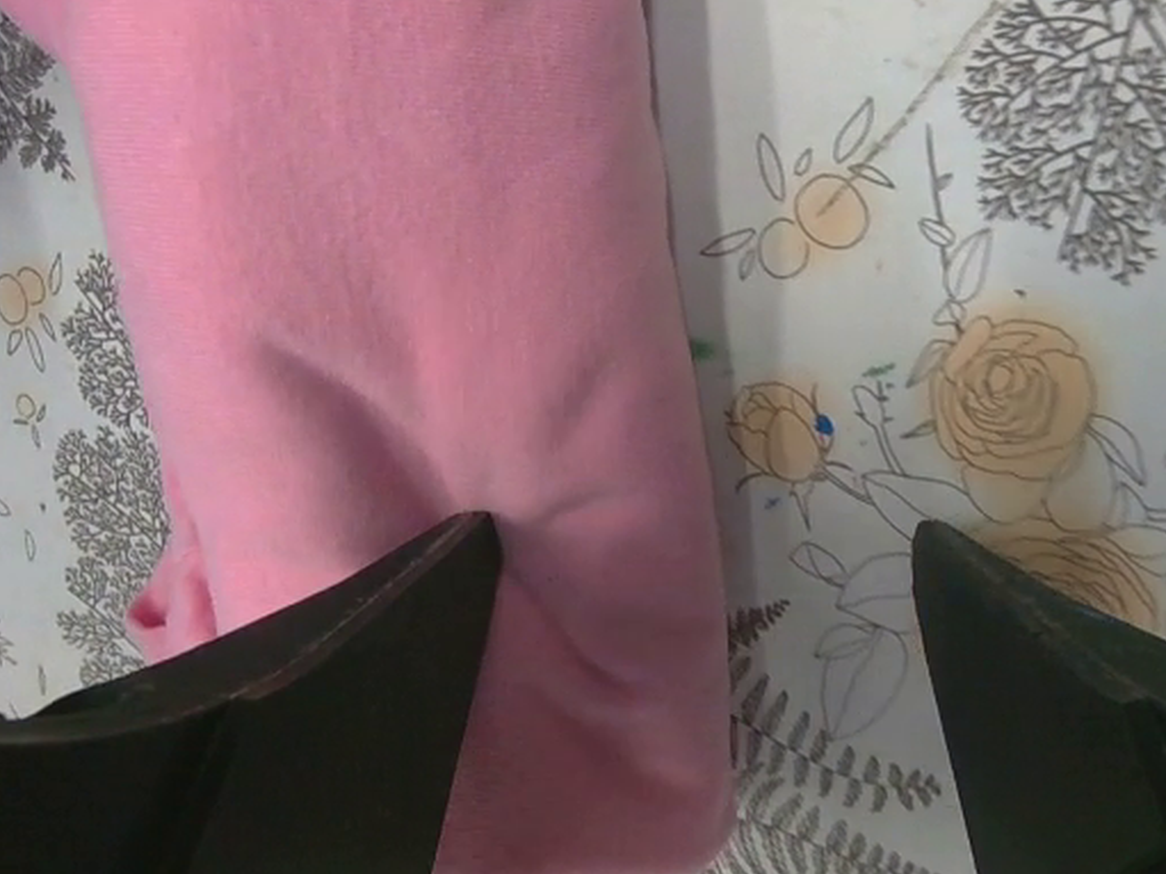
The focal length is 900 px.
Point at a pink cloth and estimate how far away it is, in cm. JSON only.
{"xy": [366, 101], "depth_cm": 13.1}
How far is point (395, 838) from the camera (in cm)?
10.5
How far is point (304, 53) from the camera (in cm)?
13.0
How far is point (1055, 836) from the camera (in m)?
0.090
